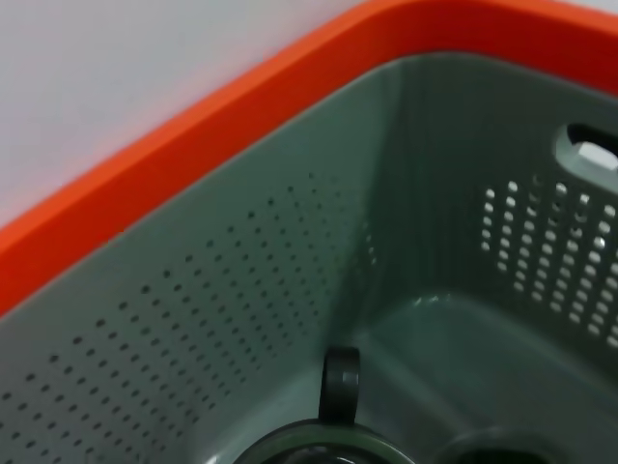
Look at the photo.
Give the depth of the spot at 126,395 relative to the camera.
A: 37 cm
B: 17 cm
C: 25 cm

C

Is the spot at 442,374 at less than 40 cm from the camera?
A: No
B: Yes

B

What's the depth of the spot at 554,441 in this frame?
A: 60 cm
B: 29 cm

B

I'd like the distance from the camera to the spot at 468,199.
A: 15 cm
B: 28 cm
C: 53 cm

B

